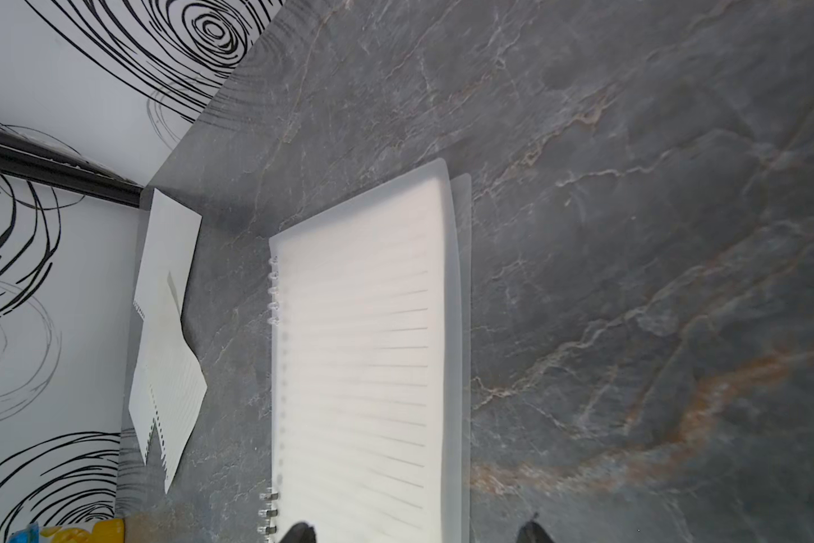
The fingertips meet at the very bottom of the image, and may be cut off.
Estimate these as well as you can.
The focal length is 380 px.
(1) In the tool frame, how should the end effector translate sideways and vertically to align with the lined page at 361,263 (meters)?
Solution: left by 0.032 meters and up by 0.023 meters
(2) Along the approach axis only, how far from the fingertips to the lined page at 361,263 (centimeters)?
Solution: 14.0 centimeters
